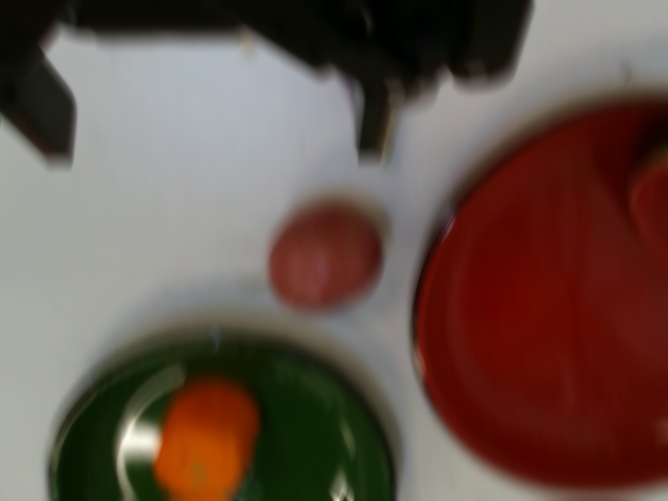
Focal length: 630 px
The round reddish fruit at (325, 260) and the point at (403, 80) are 21.6cm apart.
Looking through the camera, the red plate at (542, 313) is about 39.8cm away.
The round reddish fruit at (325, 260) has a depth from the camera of 33.7cm.
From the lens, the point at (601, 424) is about 41.6cm away.
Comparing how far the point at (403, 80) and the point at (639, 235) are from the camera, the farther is the point at (639, 235).
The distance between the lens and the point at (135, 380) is 40.7cm.
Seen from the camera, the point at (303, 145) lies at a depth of 36.7cm.
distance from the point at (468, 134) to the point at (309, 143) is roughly 9.2cm
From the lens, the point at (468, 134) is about 36.5cm away.
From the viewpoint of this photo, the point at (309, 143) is 36.7cm away.
